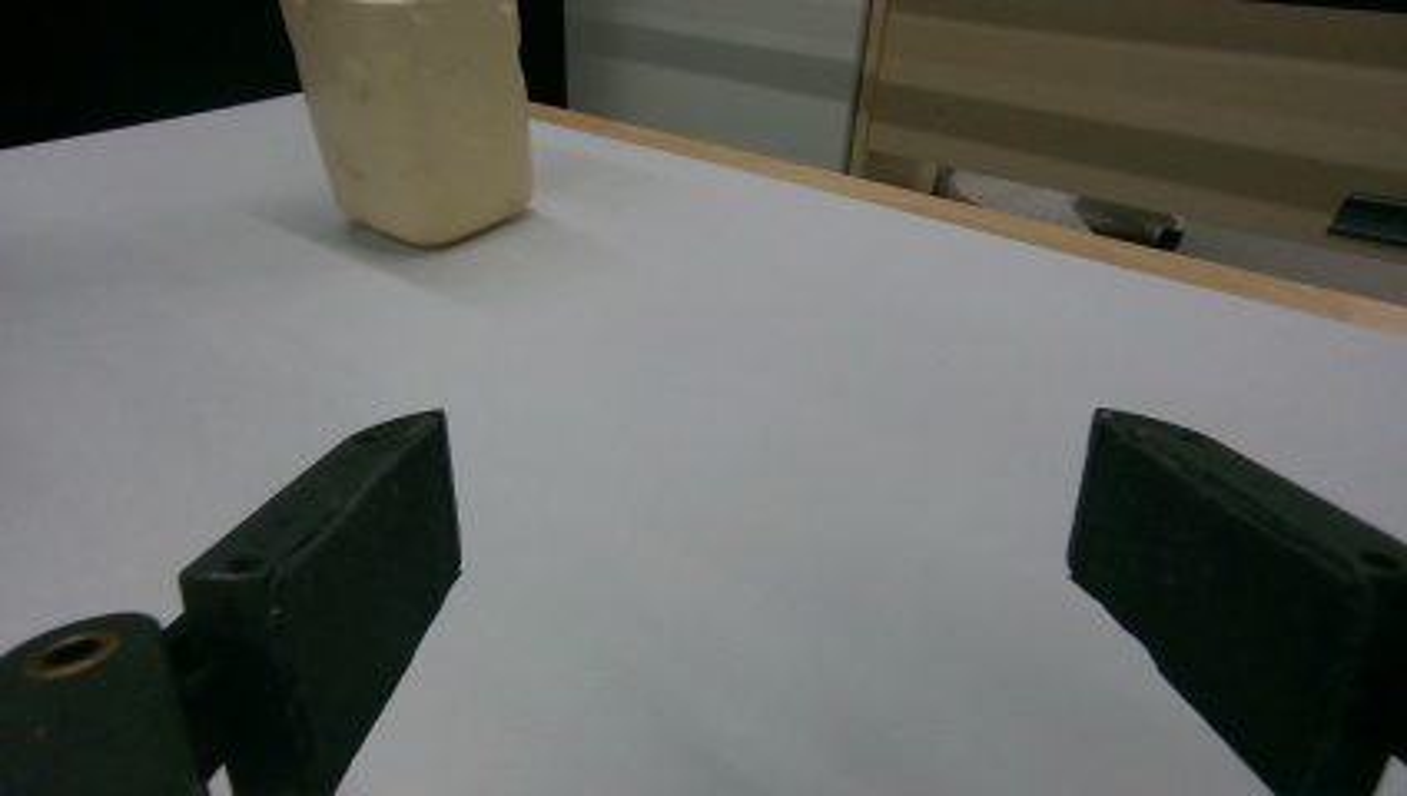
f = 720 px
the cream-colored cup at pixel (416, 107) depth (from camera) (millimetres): 305
